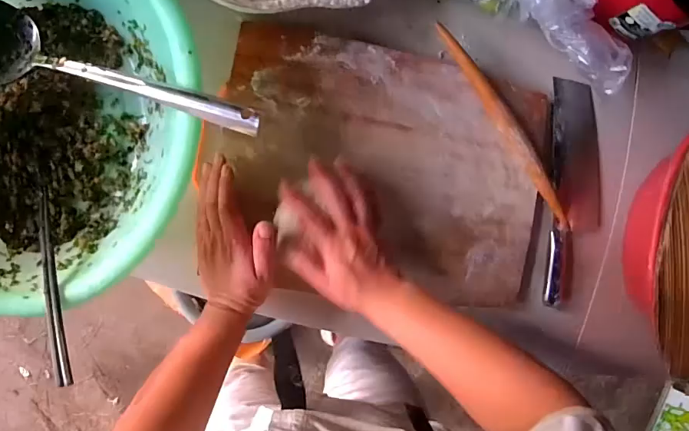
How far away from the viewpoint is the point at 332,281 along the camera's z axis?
0.449 metres

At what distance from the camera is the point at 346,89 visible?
0.503 metres

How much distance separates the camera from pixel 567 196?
61.5 cm

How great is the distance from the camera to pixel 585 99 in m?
0.608

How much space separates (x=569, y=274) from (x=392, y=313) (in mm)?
325

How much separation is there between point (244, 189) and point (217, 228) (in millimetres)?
66

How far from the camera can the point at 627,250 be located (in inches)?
25.30

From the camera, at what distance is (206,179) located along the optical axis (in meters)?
0.445

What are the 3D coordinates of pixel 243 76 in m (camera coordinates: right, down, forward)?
(-0.106, -0.146, 0.473)

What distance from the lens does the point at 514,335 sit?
2.042 ft

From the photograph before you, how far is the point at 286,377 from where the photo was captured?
0.518 m

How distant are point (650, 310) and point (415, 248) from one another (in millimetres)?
340

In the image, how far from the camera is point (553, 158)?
1.965ft

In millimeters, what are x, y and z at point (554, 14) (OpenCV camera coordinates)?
(249, -223, 469)

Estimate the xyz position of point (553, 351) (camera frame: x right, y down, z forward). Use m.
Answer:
(0.322, 0.211, 0.649)
